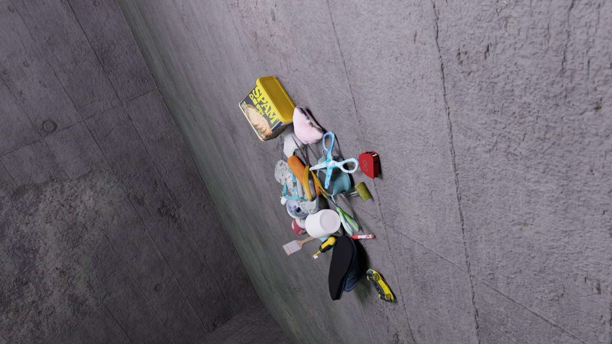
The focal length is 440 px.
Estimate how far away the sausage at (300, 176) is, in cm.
125.1
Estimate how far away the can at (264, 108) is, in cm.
114.0
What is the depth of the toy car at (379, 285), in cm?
119.7
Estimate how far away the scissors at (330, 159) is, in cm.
102.0
